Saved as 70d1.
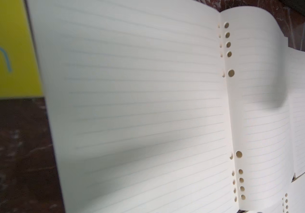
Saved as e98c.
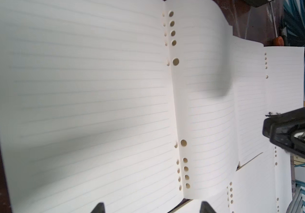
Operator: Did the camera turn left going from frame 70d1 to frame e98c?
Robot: no
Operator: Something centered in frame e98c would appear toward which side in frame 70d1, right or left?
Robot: right
